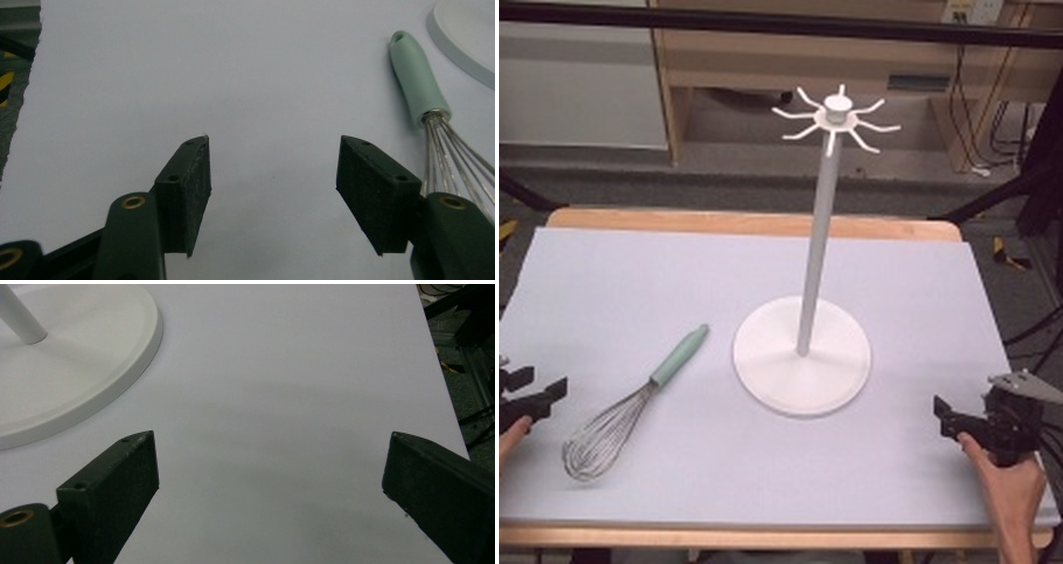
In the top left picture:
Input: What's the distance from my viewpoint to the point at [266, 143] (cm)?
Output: 17.2 cm.
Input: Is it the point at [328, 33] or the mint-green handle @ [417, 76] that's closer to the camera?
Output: The mint-green handle @ [417, 76].
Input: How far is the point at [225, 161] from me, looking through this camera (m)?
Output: 0.162 m.
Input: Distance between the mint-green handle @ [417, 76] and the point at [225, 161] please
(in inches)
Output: 6.3 in.
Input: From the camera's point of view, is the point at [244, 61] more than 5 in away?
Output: Yes.
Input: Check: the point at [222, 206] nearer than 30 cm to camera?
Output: Yes.
